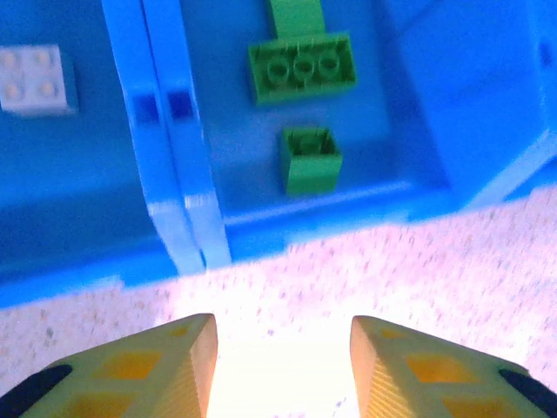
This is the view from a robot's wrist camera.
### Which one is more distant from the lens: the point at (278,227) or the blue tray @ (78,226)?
the blue tray @ (78,226)

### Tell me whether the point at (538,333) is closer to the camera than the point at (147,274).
nope

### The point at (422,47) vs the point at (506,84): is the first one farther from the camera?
yep

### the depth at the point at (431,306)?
251 millimetres

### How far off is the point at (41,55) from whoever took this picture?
179 millimetres

